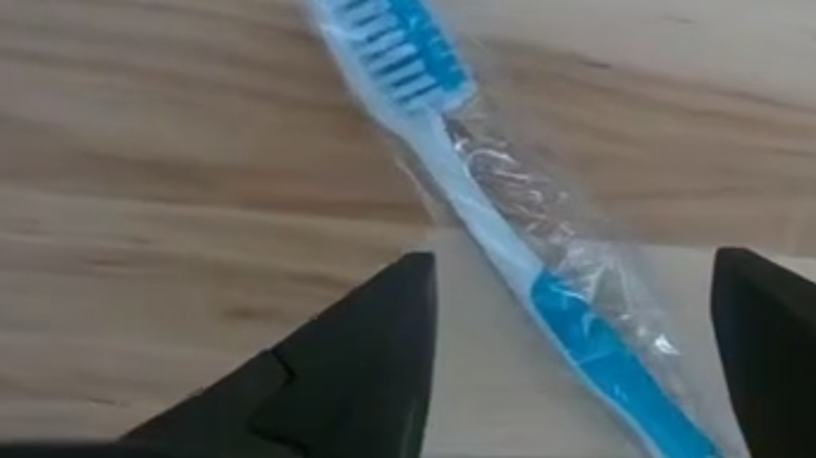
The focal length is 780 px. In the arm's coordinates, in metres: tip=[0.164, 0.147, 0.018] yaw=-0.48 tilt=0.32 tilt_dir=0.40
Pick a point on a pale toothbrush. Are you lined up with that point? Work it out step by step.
Pale toothbrush: pixel (409, 79)
Where the gripper would land: (530, 229)
Error right in the image: about -0.023 m
Error up in the image: about 0.027 m
Image right, in the arm's axes = (cos(yaw), sin(yaw)) = (cos(-0.48), sin(-0.48)) = (0.887, -0.462)
Image up, in the arm's axes = (-sin(yaw), cos(yaw)) = (0.462, 0.887)
Move = error right * image right + error up * image up = -0.023 * (0.887, -0.462) + 0.027 * (0.462, 0.887) = (-0.008, 0.035) m
New position = tip + move = (0.164, 0.147) + (-0.008, 0.035) = (0.156, 0.182) m
Distance to move = sqrt((-0.008)^2 + 0.035^2) = 0.036 m
Lined up (within 0.02 m)? 0.036 >= 0.02, so no
